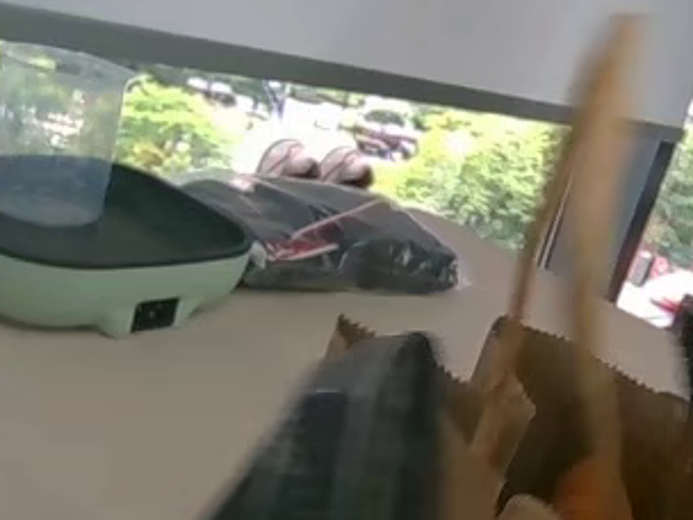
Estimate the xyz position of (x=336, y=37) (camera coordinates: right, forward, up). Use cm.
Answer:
(-0.7, 93.2, 22.4)

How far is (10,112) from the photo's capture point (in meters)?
0.520

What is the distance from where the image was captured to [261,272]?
58.5cm

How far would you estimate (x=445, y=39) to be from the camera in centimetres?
102.4

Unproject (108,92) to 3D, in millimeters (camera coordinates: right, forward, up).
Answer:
(-132, 535, 94)

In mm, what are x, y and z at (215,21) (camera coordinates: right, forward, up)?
(-114, 843, 214)

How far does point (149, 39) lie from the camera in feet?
2.665

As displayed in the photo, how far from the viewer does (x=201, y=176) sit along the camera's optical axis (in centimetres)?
66.1

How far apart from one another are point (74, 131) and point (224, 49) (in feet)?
1.168

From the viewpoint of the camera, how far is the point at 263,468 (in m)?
0.072

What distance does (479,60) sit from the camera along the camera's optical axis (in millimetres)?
1073

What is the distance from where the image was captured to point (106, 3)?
2.530 ft

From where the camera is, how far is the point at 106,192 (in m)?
0.601
